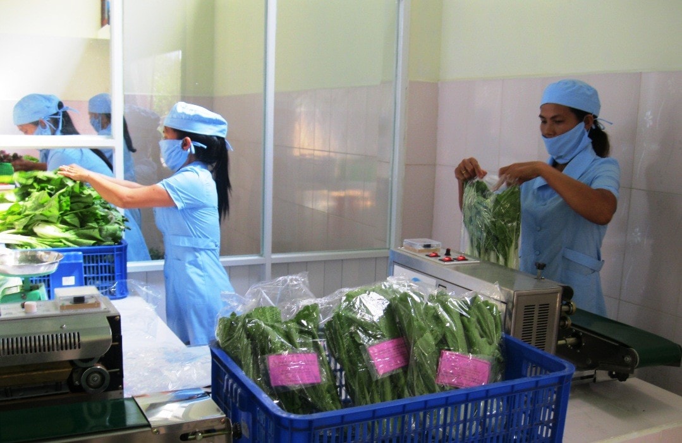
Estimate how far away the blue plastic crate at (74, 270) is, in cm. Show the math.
Edge pixels: (32, 279), (127, 276)
Actual size ≈ 37.3 cm
Size in pixels = √((127 - 32)² + (279 - 276)²) = 95 px
Focal length ≈ 660 px
Depth = focal length · actual size / size in pixels = 660 · 37.3 / 95 = 259.1 cm
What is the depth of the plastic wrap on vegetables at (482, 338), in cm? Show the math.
Edge pixels: (474, 294), (496, 381)
Actual size ≈ 19.5 cm
Size in pixels = √((496 - 474)² + (381 - 294)²) = 90 px
Depth = focal length · actual size / size in pixels = 660 · 19.5 / 90 = 143.0 cm
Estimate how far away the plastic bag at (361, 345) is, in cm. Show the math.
Edge pixels: (347, 292), (389, 400)
Actual size ≈ 23.7 cm
Size in pixels = √((389 - 347)² + (400 - 292)²) = 116 px
Depth = focal length · actual size / size in pixels = 660 · 23.7 / 116 = 134.8 cm
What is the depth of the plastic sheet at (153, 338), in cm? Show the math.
Edge pixels: (134, 280), (134, 395)
Actual size ≈ 34.9 cm
Size in pixels = 395 - 280 = 115 px
Depth = focal length · actual size / size in pixels = 660 · 34.9 / 115 = 200.3 cm
